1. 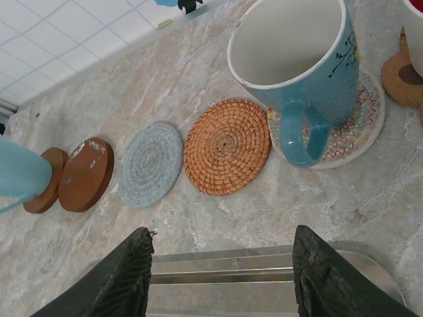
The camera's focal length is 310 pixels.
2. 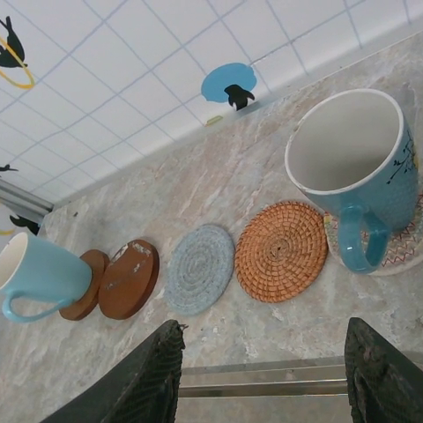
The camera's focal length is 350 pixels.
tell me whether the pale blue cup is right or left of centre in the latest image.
left

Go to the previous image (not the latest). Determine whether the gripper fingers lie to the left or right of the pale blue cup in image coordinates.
left

